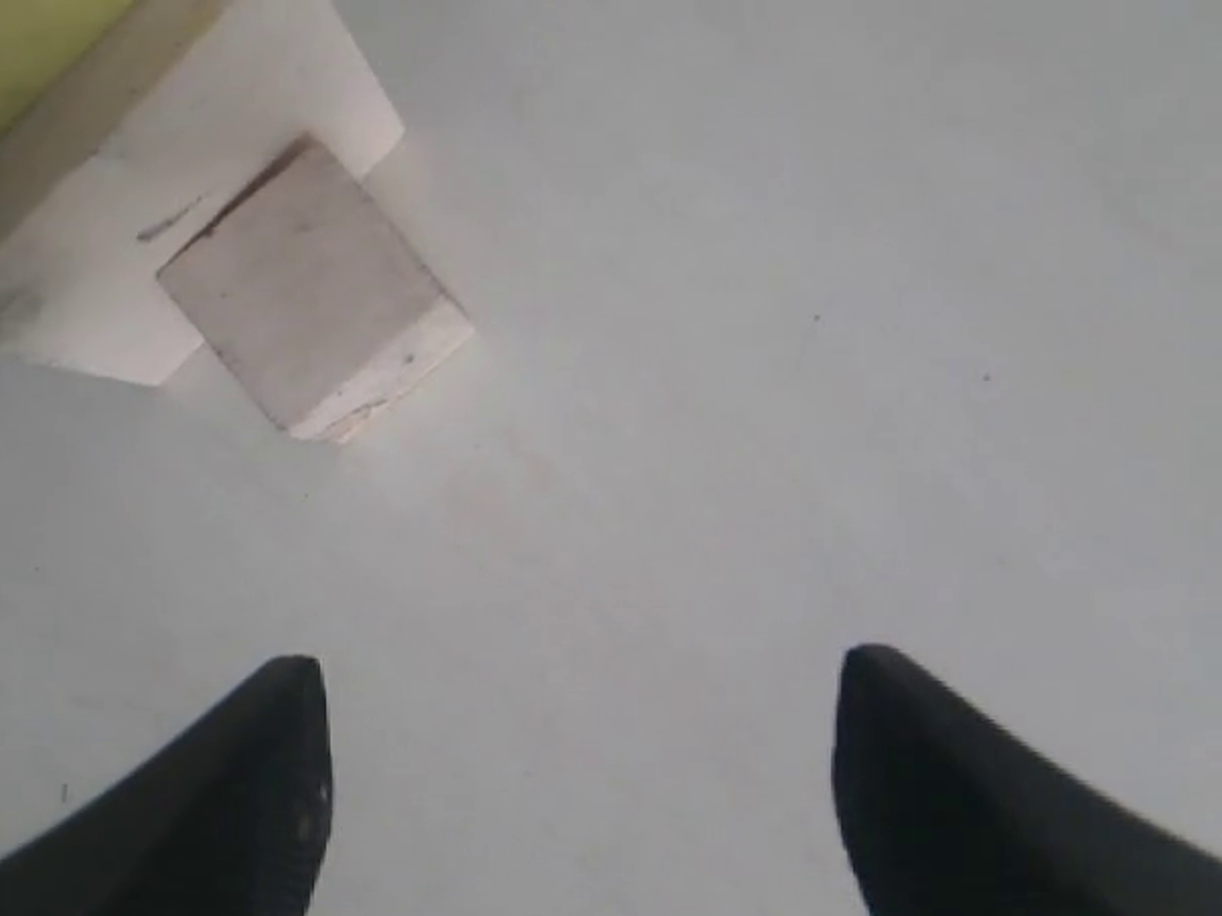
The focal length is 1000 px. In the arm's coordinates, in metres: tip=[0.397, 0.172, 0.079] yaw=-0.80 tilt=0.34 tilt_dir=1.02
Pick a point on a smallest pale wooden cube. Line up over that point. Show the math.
Smallest pale wooden cube: pixel (300, 284)
Spot straight below the gripper: (608, 589)
Error right in the picture ≈ -0.057 m
Error up in the picture ≈ 0.061 m
Picture right, in the arm's axes = (cos(yaw), sin(yaw)) = (cos(-0.80), sin(-0.80)) = (0.697, -0.717)
Picture up, in the arm's axes = (-sin(yaw), cos(yaw)) = (0.717, 0.697)
Move = error right × picture right + error up × picture up = -0.057 × (0.697, -0.717) + 0.061 × (0.717, 0.697) = (0.004, 0.083) m
Goal = tip + move = (0.397, 0.172) + (0.004, 0.083) = (0.401, 0.255) m
Length of the move = √(0.004² + 0.083²) = 0.083 m
Lined up to begin with (within 0.02 m)? 0.083 ≥ 0.02, so no
